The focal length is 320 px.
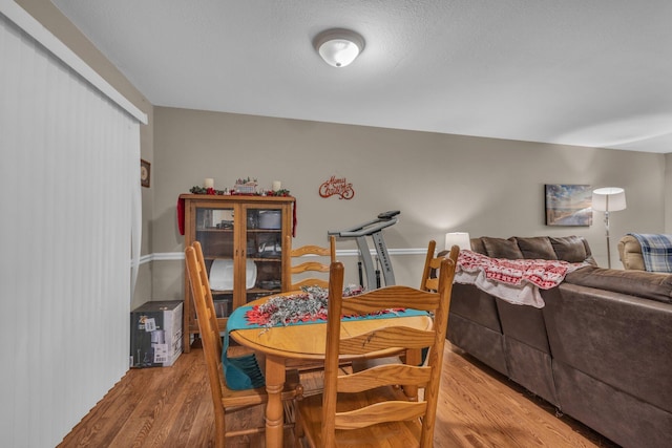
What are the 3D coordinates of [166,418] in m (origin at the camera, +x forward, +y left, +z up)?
(1.86, 1.00, -1.15)

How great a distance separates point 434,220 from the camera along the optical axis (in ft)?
13.4

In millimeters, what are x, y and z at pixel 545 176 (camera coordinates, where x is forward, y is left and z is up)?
(4559, -3029, 683)

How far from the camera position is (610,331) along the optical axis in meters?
1.52

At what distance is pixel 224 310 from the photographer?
302cm

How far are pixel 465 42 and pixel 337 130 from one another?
6.09 ft

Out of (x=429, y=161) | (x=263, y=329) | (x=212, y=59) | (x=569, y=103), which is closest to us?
(x=263, y=329)

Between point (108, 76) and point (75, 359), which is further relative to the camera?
point (108, 76)

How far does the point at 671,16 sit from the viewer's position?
1812 millimetres

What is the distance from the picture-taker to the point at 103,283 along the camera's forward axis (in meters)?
2.10

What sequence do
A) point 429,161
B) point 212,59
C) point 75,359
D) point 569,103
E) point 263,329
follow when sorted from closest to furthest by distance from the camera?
point 263,329 < point 75,359 < point 212,59 < point 569,103 < point 429,161

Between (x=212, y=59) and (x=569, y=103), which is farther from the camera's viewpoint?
(x=569, y=103)

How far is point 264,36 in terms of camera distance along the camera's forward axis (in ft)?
6.64

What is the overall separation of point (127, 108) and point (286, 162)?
5.24ft

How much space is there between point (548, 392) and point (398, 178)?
2642mm

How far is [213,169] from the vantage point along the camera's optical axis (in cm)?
336

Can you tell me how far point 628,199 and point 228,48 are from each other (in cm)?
610

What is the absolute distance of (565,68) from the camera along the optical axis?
95.5 inches

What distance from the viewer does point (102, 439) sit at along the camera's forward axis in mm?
1684

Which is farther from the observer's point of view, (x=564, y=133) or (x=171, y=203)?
(x=564, y=133)

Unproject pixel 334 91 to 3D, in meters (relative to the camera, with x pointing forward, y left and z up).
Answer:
(2.86, 0.01, 1.20)

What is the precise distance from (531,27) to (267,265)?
2764 millimetres

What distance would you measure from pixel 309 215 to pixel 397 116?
1483mm
